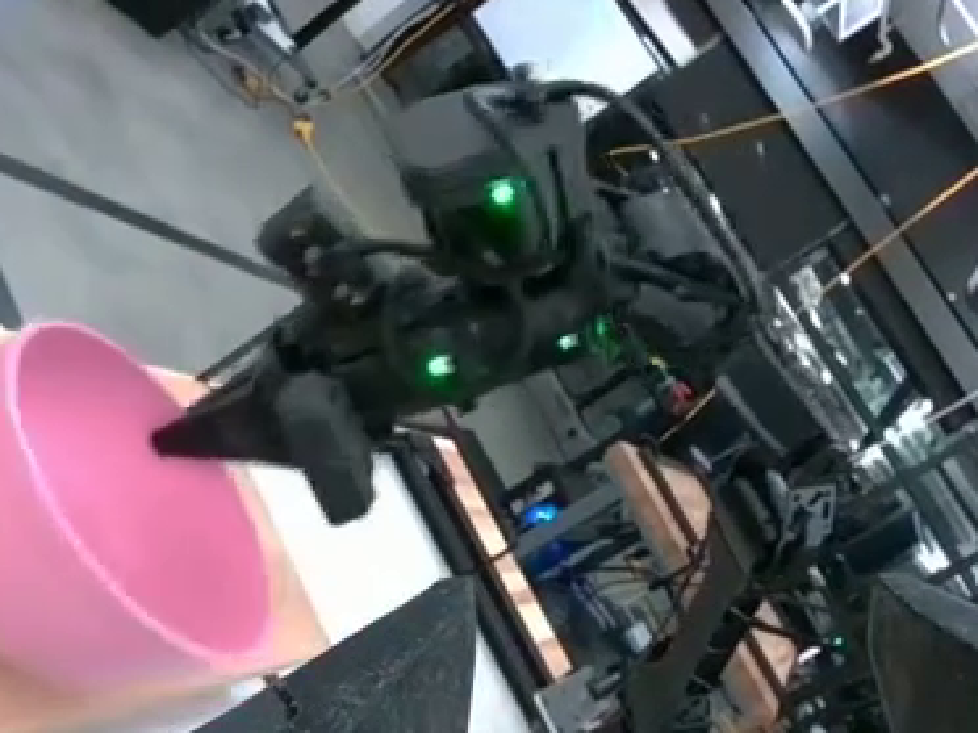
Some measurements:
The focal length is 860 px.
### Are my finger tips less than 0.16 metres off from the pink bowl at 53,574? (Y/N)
N

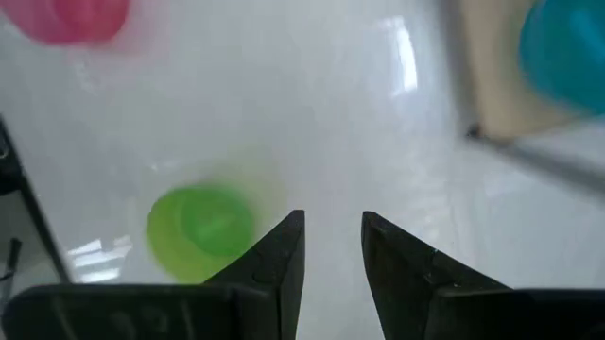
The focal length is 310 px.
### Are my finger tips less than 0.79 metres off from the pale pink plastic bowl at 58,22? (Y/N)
Y

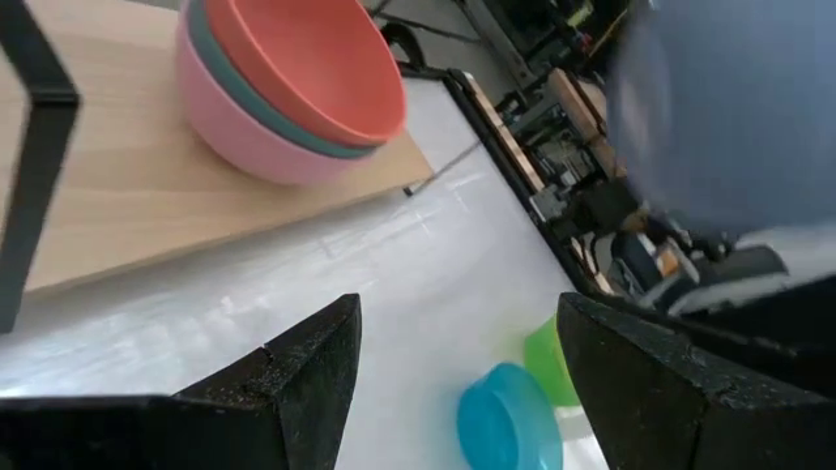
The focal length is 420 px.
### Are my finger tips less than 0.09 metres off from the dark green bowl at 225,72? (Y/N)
N

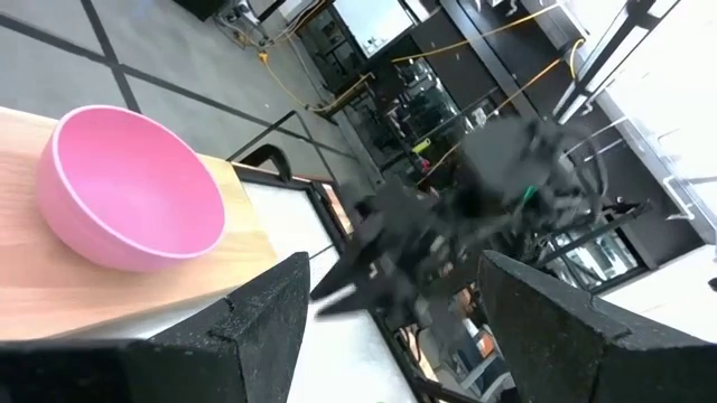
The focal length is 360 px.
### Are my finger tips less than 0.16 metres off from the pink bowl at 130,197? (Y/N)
N

